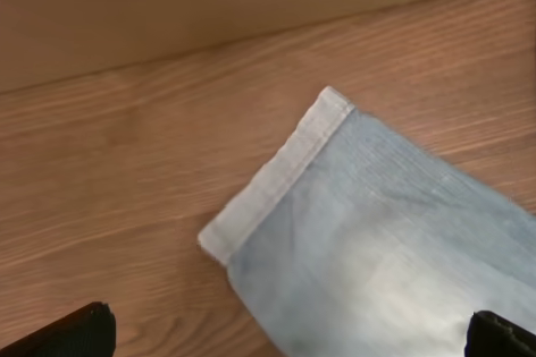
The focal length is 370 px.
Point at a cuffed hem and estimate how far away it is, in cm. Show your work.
Position in the image: (275, 176)
Edges: (209, 253), (341, 95)
Size in pixels = √((341 - 209)² + (253 - 95)²) = 206 px
Actual size ≈ 19.8 cm
Distance = focal length × actual size / size in pixels = 370 × 19.8 / 206 = 35.6 cm
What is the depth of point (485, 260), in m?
0.337
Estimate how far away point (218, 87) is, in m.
0.369
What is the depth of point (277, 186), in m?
0.353
